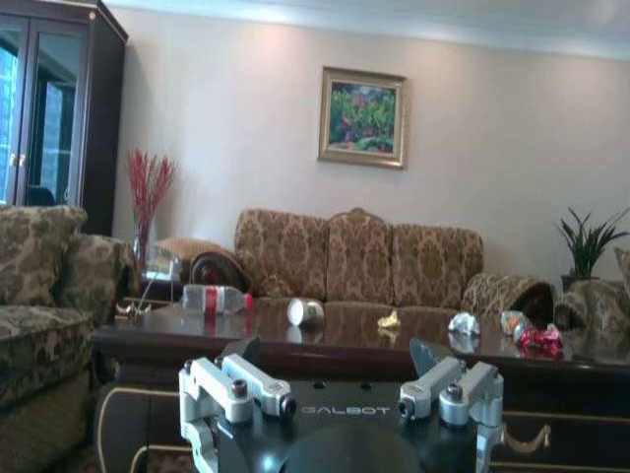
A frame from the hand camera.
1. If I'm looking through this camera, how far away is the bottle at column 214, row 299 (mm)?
965 millimeters from the camera.
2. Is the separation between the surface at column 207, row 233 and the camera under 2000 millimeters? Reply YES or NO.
NO
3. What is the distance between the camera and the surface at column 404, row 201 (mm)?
Close to 2924 millimeters.
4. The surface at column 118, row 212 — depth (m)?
Maybe 2.813 meters.
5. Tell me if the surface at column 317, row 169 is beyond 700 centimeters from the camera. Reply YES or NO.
NO
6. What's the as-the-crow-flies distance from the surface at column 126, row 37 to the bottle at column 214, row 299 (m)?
2.806 meters
